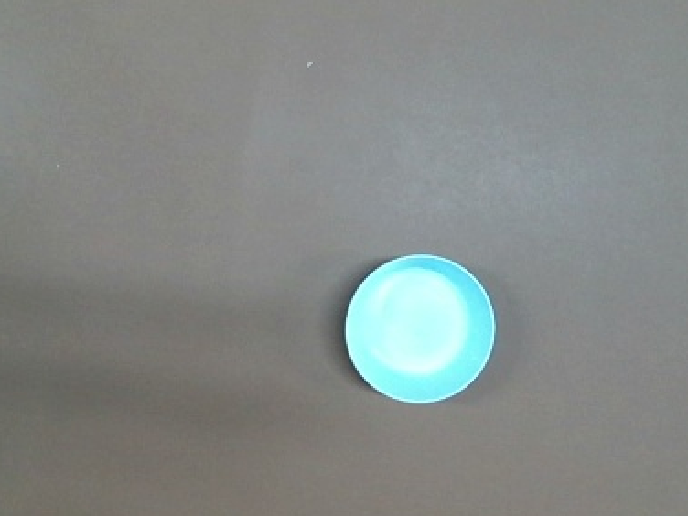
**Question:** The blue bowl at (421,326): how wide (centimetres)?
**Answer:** 12.2 cm

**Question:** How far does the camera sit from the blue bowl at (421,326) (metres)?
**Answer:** 0.606 m

